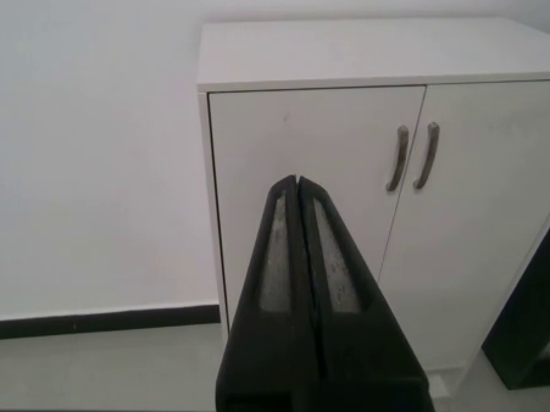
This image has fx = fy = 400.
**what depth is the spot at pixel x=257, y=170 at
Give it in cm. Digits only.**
46.4

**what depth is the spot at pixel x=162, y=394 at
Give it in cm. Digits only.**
89.9

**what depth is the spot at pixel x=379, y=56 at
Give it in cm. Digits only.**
47.2

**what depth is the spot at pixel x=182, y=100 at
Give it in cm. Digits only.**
68.6

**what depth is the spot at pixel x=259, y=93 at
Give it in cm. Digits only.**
41.0

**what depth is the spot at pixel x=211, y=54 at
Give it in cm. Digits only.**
47.0

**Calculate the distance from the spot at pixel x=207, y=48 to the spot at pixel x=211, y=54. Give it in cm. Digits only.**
3.1

